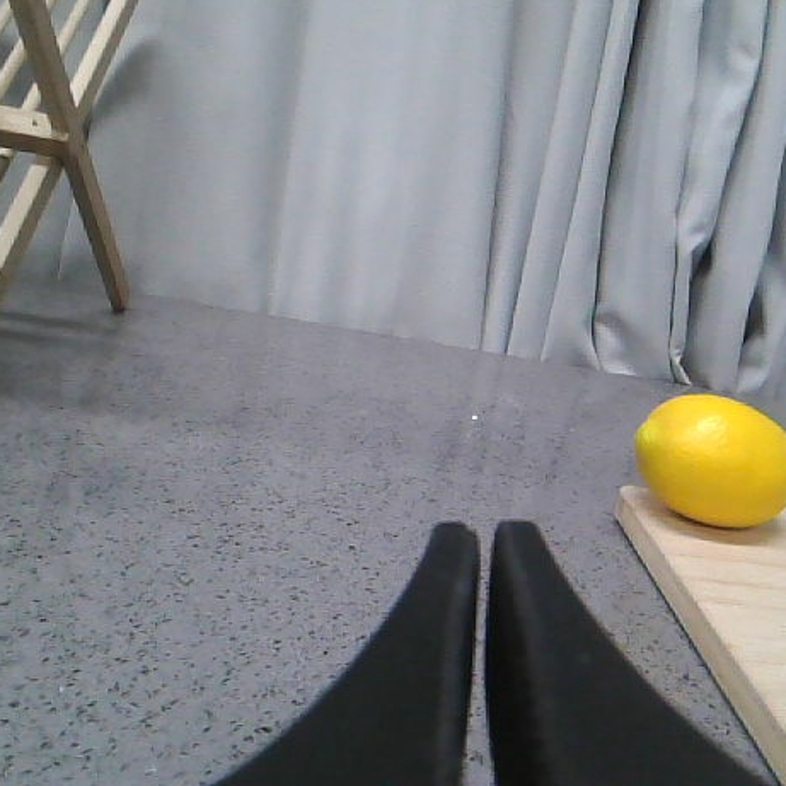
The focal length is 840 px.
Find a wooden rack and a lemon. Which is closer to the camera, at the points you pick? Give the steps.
Wooden rack: at (45, 125), depth ≈ 49.9 cm
Lemon: at (718, 462), depth ≈ 39.7 cm
Comparison: 39.7 < 49.9
Closer: lemon
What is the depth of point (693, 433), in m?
0.403
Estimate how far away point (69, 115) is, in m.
0.489
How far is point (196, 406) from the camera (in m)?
0.507
